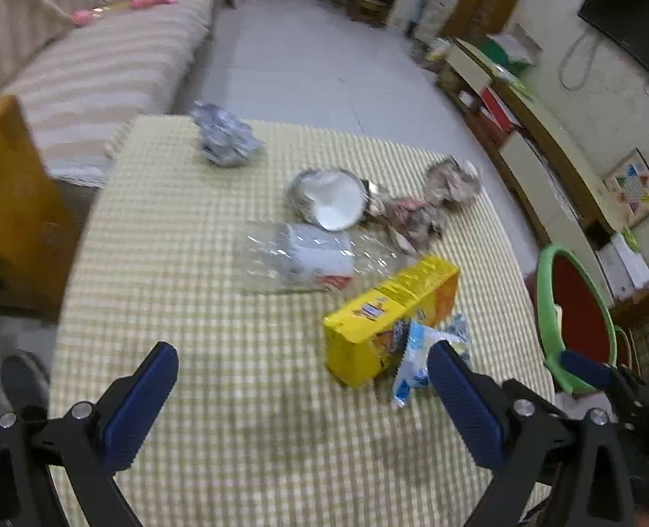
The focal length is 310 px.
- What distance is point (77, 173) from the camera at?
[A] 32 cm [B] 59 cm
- A
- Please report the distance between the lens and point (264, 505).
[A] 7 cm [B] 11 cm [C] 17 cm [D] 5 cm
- C
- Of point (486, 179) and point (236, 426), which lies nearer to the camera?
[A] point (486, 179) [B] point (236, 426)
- B
